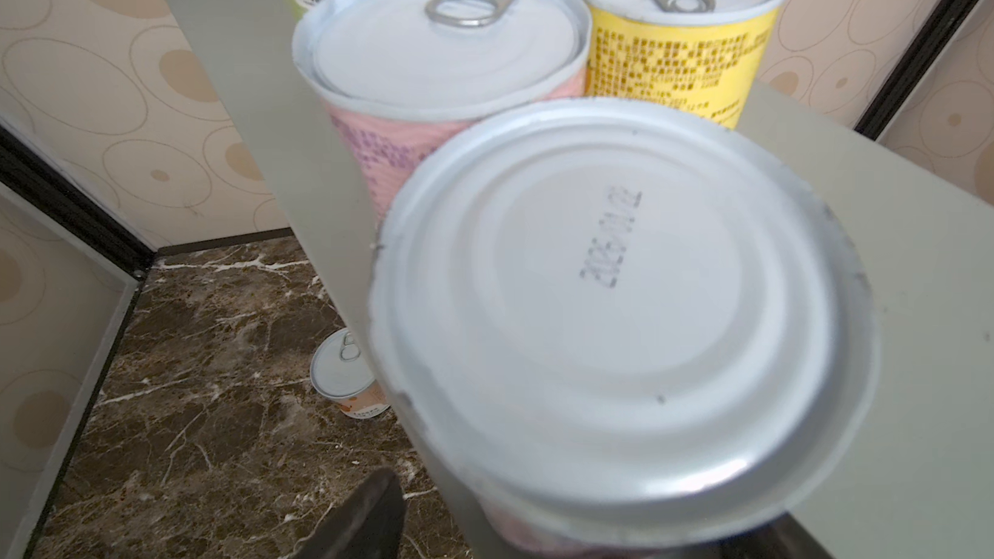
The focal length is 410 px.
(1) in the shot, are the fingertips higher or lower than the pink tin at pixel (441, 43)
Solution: lower
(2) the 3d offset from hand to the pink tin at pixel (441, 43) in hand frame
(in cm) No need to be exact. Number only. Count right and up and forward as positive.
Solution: -3, 9, 5
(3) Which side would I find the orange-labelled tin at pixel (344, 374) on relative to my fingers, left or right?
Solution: left
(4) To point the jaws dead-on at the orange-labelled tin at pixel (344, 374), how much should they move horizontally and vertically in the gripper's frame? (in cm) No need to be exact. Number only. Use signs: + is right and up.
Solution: -21, -19
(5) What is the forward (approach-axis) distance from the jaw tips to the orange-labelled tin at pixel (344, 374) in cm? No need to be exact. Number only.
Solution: 27
